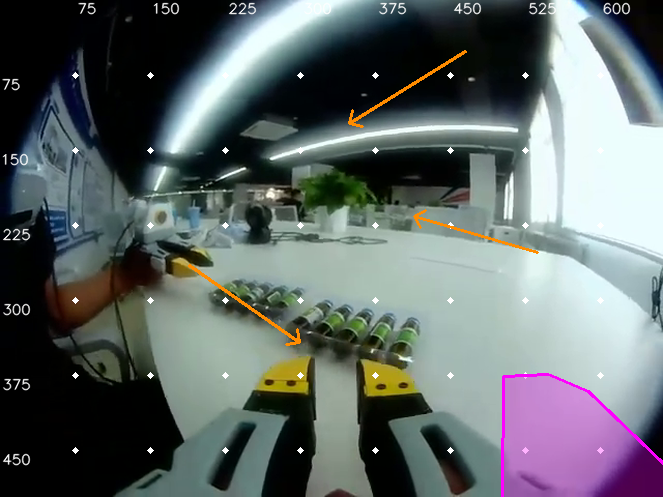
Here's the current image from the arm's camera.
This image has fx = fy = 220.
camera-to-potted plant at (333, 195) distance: 98 cm
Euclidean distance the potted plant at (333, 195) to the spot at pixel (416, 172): 470 cm
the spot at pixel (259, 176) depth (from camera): 560 cm
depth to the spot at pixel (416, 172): 492 cm
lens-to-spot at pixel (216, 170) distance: 506 cm
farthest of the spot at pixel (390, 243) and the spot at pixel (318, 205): The spot at pixel (318, 205)
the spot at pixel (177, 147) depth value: 386 cm
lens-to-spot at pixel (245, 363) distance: 15 cm
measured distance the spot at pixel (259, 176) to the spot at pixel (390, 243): 586 cm
